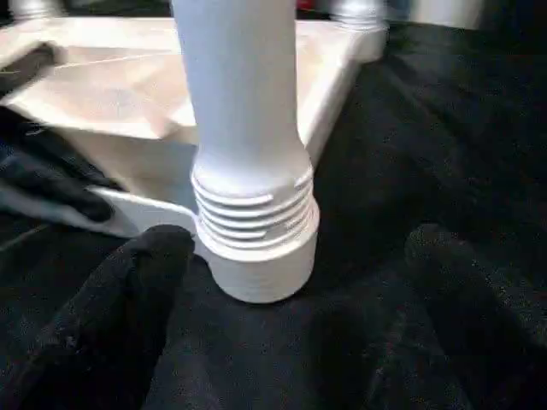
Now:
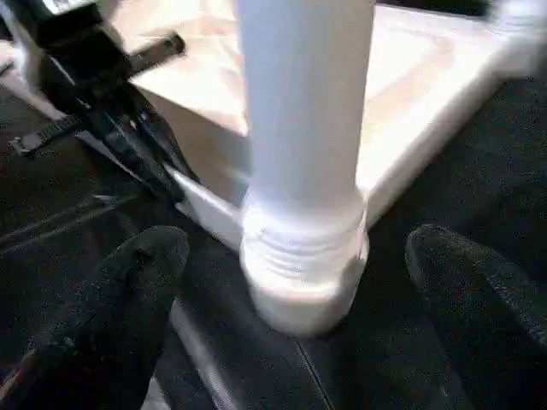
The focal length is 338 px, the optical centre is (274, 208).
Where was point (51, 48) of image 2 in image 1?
out of view
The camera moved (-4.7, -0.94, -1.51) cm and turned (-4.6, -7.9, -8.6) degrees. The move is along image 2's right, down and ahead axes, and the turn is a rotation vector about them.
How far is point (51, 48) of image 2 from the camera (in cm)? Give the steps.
Match in image 1: out of view, so can't triangulate
Depth ≈ 18.7 cm
